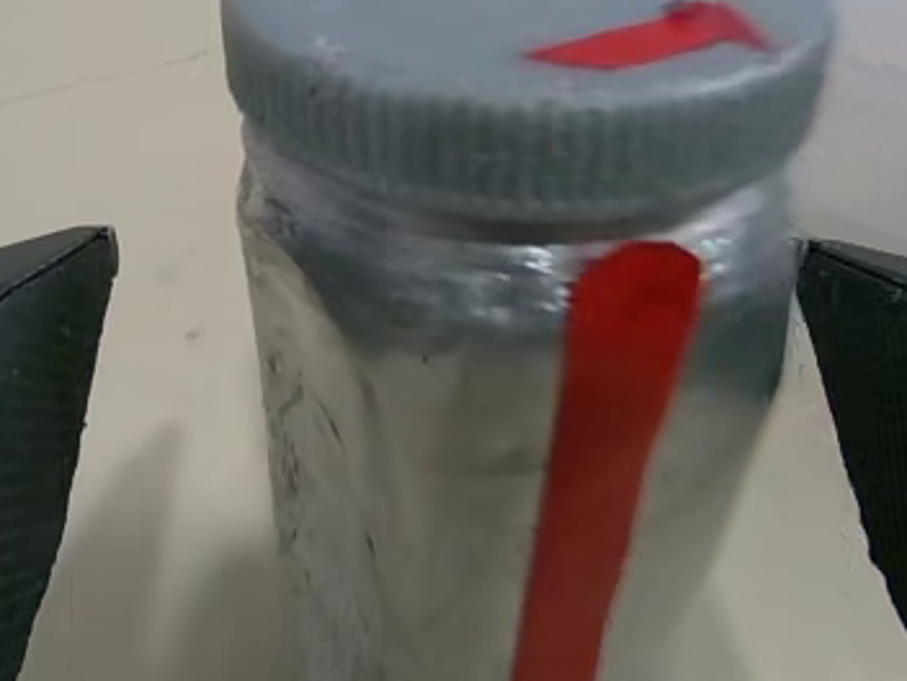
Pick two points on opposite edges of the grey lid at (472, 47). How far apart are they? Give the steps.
True span ≈ 4.1 cm
Opposite edges: (225, 47), (828, 47)
Apparent span = 828 − 225 = 603 px
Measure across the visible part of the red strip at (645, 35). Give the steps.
True span ≈ 1.4 cm
Opposite edges: (536, 49), (751, 22)
Apparent span = √((751 − 536)² + (49 − 22)²) = 217 px
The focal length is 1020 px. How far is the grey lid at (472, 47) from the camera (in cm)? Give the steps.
Depth = focal length × true span / apparent span = 1020 × 4.1 / 603 = 6.9 cm
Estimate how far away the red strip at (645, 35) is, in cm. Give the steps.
Depth = focal length × true span / apparent span = 1020 × 1.4 / 217 = 6.6 cm
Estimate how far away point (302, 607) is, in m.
0.098
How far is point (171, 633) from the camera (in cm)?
13.2
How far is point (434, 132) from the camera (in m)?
0.061
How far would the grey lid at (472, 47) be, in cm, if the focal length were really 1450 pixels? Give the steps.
Depth = focal length × true span / apparent span = 1450 × 4.1 / 603 = 9.9 cm
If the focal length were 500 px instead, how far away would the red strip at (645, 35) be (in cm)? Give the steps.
Depth = focal length × true span / apparent span = 500 × 1.4 / 217 = 3.2 cm
